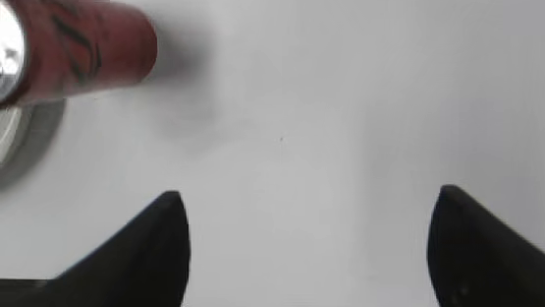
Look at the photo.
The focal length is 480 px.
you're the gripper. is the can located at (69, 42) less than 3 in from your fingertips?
Nope

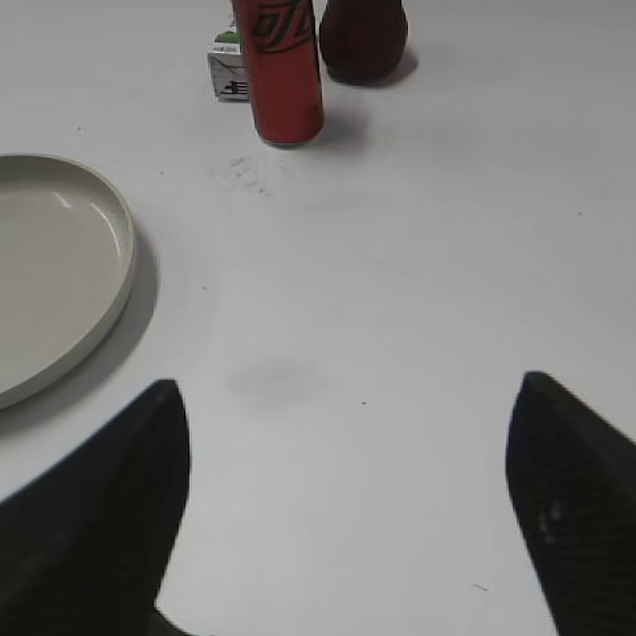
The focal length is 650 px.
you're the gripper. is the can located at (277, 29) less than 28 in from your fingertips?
Yep

